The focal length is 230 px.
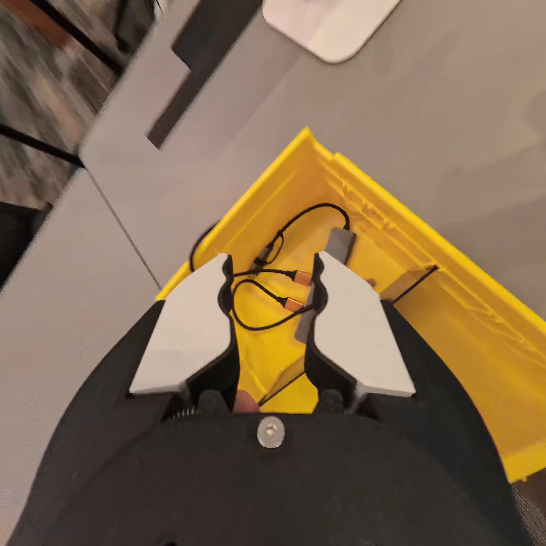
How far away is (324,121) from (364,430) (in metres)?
0.323

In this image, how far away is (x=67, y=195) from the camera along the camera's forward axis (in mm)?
485

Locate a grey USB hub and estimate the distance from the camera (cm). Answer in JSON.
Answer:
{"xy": [341, 243], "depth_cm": 25.4}

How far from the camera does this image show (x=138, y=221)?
397 mm

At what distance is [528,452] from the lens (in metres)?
0.164

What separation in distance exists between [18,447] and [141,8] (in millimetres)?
2238

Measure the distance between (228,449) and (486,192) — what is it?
0.297m

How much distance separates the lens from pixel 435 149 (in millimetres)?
236

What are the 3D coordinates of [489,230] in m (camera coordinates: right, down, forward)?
(0.205, -0.040, 0.217)

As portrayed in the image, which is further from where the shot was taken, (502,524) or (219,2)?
(219,2)

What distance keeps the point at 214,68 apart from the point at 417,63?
0.913ft

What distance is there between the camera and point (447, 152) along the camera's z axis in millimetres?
232

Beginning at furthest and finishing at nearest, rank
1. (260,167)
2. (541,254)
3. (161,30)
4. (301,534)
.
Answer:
(161,30)
(260,167)
(541,254)
(301,534)

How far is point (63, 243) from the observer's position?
18.93 inches

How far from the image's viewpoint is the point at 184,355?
6.9cm

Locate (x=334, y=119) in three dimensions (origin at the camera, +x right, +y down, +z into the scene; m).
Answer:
(0.074, -0.185, 0.277)

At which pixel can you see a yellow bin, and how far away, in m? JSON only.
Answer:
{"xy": [461, 298], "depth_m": 0.176}

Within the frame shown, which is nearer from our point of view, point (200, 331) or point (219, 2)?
point (200, 331)

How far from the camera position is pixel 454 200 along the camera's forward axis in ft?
0.749
